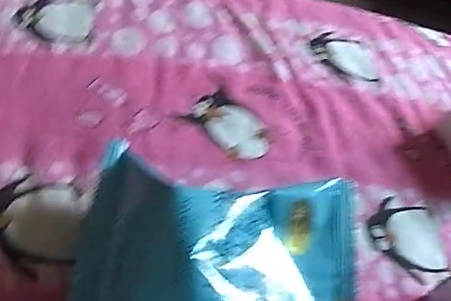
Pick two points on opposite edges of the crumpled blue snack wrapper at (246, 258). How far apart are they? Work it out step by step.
Actual size ≈ 12.0 cm
Edge pixels: (76, 250), (356, 264)
Size in the image = √((356 − 76)² + (264 − 250)²) = 280 px
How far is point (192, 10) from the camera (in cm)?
29.8
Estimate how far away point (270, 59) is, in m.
0.30
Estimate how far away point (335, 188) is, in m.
0.21
